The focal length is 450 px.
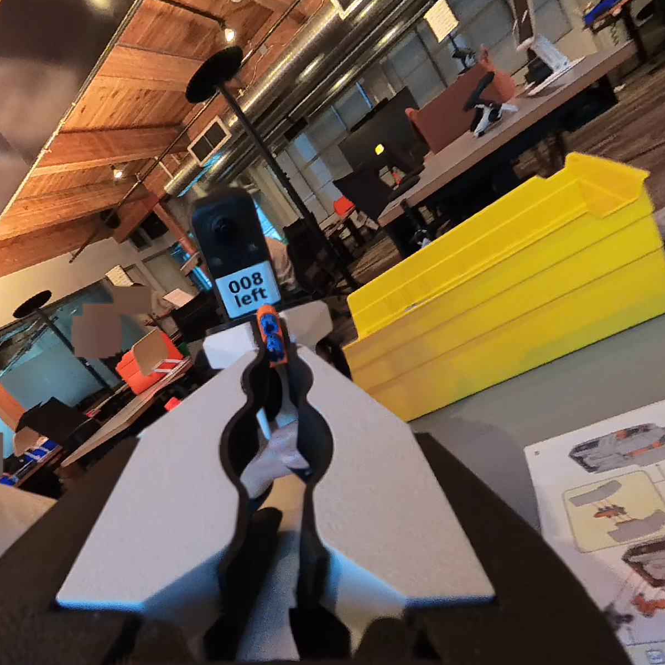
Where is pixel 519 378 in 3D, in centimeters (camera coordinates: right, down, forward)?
(15.5, 4.3, 39.8)

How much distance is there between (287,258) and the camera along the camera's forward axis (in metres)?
3.615

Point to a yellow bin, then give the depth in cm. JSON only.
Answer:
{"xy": [514, 281], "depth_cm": 36.3}

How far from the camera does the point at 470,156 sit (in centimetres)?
147.9

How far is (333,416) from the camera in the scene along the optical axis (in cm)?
10.0

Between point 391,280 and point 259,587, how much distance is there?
39.2 cm

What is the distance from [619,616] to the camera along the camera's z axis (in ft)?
0.572

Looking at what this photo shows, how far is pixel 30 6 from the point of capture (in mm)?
2626

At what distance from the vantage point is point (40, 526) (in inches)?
2.60

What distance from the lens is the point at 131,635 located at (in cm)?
5.3

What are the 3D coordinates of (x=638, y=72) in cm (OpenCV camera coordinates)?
(326.1, -275.6, 571.8)

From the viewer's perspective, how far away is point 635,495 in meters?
0.232
